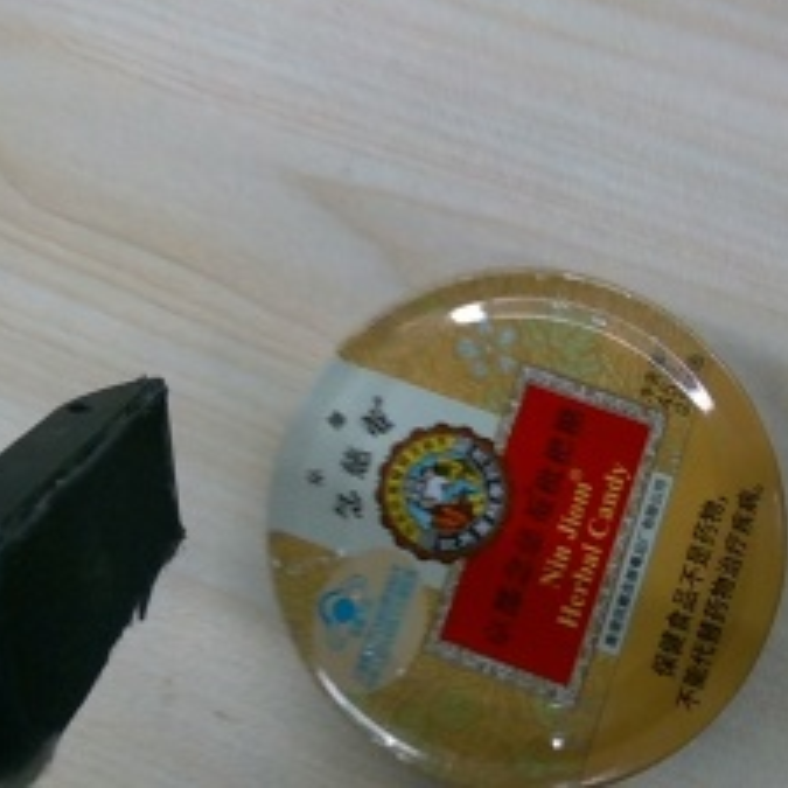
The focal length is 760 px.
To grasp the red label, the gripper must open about 0.015 m.
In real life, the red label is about 0.036 m long.
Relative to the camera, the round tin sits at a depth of 0.102 m.
